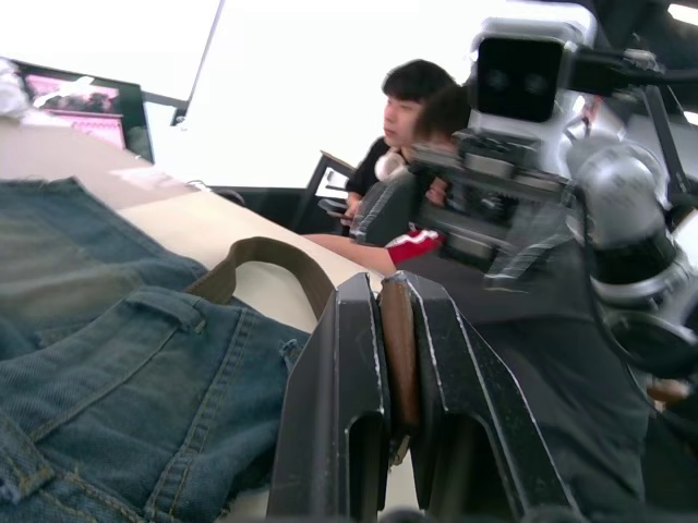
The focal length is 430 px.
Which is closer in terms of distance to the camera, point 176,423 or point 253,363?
point 176,423

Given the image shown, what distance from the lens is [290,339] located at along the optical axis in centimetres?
29.8

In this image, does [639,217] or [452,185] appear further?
[639,217]

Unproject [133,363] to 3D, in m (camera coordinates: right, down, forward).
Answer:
(-0.118, 0.056, 0.233)

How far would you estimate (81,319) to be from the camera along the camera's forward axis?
26.1cm

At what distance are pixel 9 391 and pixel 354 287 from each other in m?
0.182

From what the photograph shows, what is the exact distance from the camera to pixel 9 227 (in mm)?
337

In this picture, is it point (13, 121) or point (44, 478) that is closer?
point (44, 478)

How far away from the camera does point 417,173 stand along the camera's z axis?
225mm

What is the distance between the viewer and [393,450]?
0.064 meters

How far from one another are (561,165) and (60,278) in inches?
12.81

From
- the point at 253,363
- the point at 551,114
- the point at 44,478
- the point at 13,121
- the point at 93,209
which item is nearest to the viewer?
the point at 44,478

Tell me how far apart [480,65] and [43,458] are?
9.64 inches

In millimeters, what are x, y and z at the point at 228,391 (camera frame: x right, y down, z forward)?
(-69, 76, 246)

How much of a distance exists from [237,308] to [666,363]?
31.1 centimetres

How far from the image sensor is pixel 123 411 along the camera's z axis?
0.199 metres

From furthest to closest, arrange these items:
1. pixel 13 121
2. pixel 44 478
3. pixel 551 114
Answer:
pixel 13 121 → pixel 551 114 → pixel 44 478

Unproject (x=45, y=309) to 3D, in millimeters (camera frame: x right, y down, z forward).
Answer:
(-187, 30, 260)

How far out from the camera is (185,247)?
44.0cm

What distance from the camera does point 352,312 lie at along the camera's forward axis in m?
0.074

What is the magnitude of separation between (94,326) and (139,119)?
89.6 centimetres

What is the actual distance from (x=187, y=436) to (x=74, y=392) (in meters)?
0.055

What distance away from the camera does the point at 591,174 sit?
27.7 centimetres
